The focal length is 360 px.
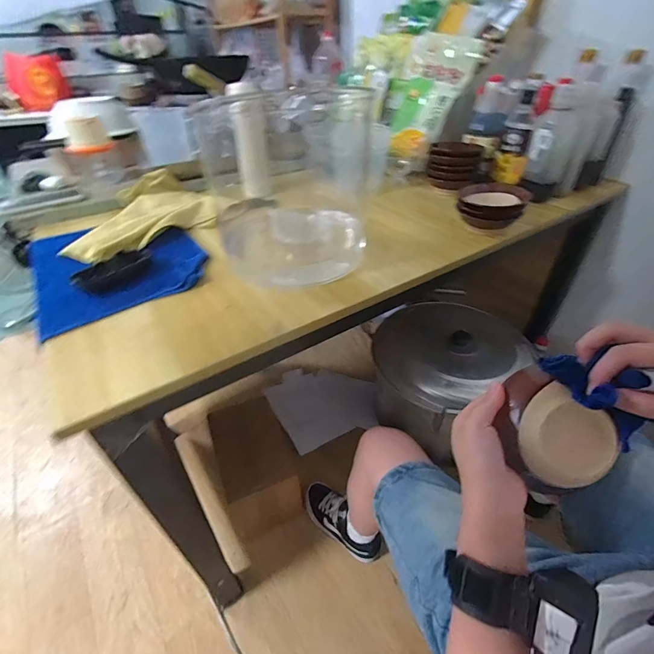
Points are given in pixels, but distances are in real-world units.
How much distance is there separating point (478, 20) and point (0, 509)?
1.80 meters

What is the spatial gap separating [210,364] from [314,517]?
690 mm

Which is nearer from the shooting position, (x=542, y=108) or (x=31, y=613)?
(x=542, y=108)

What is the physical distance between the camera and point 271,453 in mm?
1046

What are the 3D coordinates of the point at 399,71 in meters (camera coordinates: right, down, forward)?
(0.193, -0.677, 0.944)

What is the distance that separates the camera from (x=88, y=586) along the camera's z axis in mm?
847

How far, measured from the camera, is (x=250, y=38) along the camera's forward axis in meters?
1.64

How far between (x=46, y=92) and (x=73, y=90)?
0.492 ft

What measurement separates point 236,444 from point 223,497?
0.455 ft

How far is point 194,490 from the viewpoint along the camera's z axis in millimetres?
919

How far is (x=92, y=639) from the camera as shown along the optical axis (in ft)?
2.53

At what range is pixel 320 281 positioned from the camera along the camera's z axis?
560 millimetres

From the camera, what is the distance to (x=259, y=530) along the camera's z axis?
93.0 cm

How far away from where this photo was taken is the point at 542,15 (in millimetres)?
881

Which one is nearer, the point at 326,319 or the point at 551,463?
the point at 551,463

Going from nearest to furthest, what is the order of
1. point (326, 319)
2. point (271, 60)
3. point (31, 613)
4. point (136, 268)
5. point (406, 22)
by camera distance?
point (326, 319) < point (136, 268) < point (31, 613) < point (406, 22) < point (271, 60)

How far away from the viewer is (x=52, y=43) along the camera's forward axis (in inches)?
76.26

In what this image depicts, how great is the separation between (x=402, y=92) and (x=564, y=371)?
0.90m

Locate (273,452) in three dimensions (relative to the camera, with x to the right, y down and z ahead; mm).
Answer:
(-157, 369, 1050)

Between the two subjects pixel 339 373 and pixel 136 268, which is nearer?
pixel 136 268

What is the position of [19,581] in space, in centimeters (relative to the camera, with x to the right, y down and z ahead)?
(-74.7, 62.0, 86.6)

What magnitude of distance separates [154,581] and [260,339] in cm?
77.8

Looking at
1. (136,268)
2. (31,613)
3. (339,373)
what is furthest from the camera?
(339,373)
